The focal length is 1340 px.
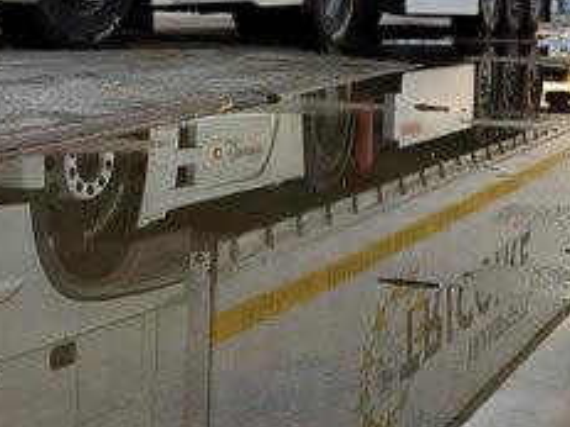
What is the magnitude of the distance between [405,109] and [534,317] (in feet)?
15.3

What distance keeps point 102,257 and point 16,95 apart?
349cm

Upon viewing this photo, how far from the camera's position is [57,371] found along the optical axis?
9.05 feet

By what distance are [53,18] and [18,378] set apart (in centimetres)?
713

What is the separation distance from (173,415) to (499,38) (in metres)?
16.0

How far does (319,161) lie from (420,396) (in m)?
3.01

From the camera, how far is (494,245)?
4.14 m

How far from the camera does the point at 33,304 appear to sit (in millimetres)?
3251

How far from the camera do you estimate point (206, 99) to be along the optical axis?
296 inches

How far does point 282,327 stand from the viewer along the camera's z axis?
125 inches

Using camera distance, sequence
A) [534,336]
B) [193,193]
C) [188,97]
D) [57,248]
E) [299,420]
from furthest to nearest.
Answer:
[188,97], [193,193], [57,248], [534,336], [299,420]

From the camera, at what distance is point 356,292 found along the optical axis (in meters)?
3.52

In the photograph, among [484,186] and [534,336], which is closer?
[534,336]

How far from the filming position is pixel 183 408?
8.44 ft

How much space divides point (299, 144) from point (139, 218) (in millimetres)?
1930

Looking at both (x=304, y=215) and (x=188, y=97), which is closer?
(x=304, y=215)

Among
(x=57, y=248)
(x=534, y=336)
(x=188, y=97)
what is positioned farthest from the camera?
(x=188, y=97)

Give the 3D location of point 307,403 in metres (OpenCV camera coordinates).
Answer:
(0.04, 0.38, 2.65)

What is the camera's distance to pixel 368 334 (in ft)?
10.4

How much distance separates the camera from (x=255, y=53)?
11.9 meters

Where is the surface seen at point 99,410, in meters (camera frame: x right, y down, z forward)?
(-0.35, 0.37, 2.54)

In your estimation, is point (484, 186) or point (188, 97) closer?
point (484, 186)

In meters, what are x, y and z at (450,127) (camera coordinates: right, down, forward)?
(0.89, -0.46, 7.16)
